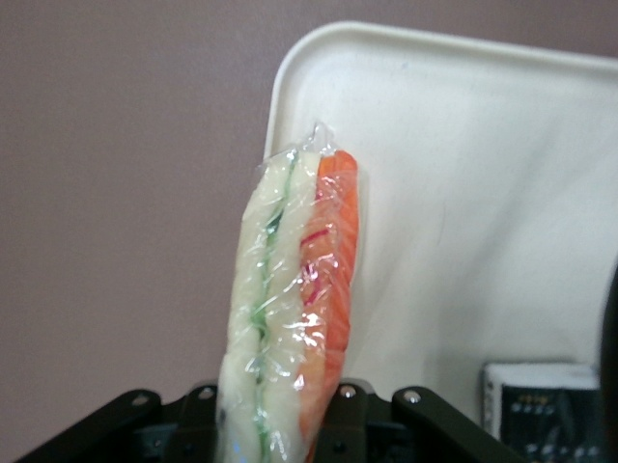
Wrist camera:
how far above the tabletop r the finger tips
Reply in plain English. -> I'd estimate 0.047 metres.
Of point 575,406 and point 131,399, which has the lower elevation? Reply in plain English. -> Point 575,406 is lower.
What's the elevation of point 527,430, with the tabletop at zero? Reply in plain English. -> Its height is 0.028 metres.
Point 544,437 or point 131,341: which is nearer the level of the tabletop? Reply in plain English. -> It's point 131,341.
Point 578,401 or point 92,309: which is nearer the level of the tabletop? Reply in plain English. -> Point 92,309 is lower.
